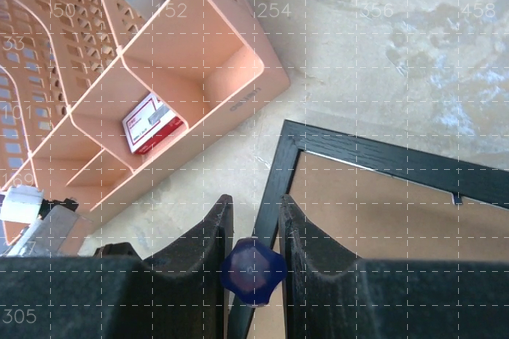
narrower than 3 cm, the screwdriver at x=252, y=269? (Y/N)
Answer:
Y.
